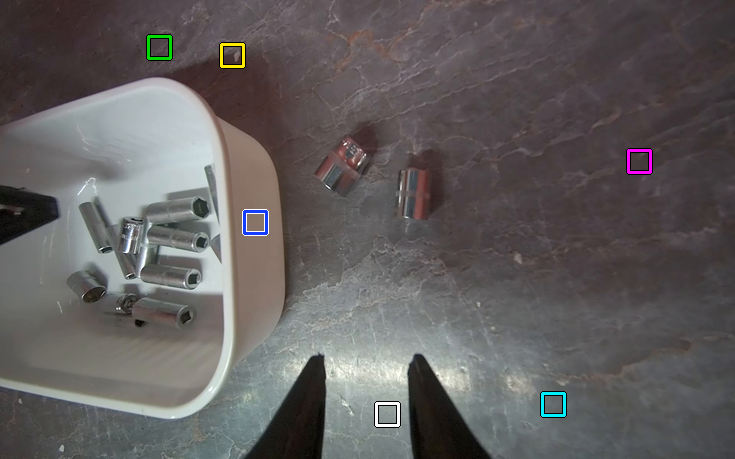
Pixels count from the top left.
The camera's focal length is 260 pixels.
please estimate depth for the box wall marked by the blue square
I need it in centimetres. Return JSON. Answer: {"value_cm": 14.3}
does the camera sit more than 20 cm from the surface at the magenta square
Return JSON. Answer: {"value": false}
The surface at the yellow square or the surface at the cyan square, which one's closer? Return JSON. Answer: {"value": "surface at the cyan square"}
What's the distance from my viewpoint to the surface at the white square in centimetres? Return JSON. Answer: {"value_cm": 16.6}
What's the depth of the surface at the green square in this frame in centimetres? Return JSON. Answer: {"value_cm": 22.0}
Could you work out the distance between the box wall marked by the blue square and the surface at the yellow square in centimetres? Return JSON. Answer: {"value_cm": 13.9}
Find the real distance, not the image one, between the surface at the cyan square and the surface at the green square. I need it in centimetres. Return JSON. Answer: {"value_cm": 37.1}
